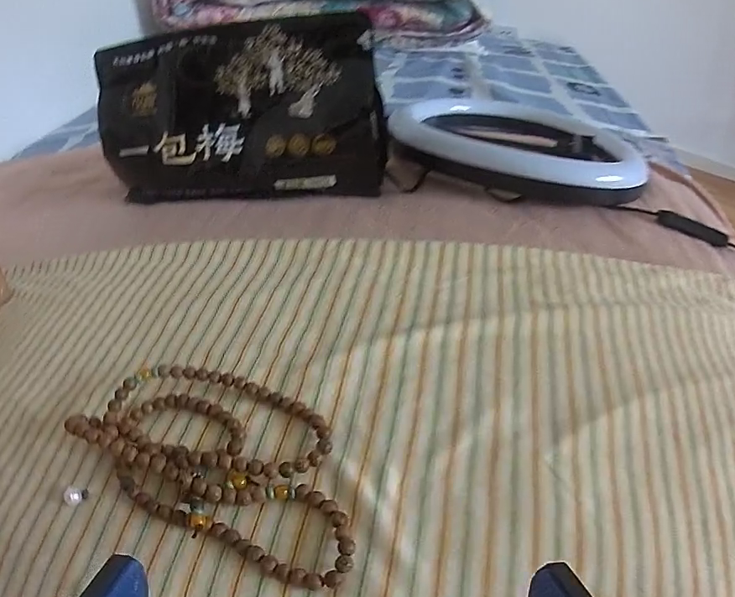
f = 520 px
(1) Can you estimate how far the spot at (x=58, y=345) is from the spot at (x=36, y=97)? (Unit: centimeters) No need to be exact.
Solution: Around 75 centimeters.
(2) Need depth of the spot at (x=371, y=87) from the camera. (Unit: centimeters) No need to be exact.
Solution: Around 36 centimeters.
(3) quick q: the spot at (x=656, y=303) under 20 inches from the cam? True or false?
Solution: True.
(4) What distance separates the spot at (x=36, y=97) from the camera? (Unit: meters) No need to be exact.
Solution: Around 0.75 meters.
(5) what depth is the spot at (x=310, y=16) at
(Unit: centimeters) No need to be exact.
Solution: Around 34 centimeters.
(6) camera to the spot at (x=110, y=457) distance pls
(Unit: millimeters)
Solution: Around 208 millimeters.
